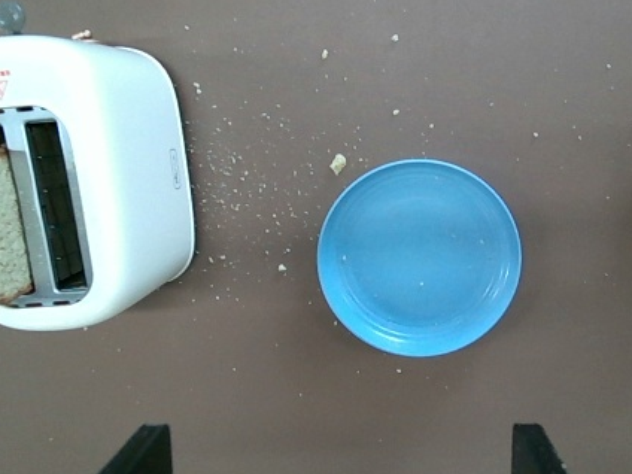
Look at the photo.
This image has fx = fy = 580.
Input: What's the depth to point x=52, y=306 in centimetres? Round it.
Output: 47
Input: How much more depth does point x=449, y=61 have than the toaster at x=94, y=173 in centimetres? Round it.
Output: 9
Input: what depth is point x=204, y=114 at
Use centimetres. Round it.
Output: 58
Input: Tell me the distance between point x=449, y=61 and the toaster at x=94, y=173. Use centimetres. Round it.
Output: 33
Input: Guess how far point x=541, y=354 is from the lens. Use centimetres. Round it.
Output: 58
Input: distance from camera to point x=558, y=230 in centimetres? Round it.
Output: 55
